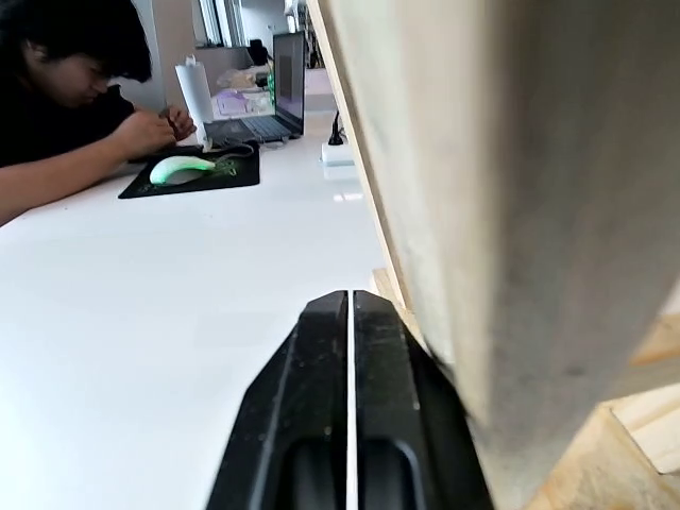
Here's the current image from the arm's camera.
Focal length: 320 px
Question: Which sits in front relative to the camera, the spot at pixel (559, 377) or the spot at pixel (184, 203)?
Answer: the spot at pixel (559, 377)

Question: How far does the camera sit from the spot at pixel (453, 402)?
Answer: about 6.0 centimetres

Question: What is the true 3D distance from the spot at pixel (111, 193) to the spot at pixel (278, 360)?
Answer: about 66.5 centimetres

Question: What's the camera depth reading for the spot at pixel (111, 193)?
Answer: about 57.1 centimetres

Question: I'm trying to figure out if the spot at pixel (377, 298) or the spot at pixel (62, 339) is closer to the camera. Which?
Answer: the spot at pixel (377, 298)

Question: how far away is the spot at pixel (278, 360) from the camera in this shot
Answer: about 6.8 centimetres

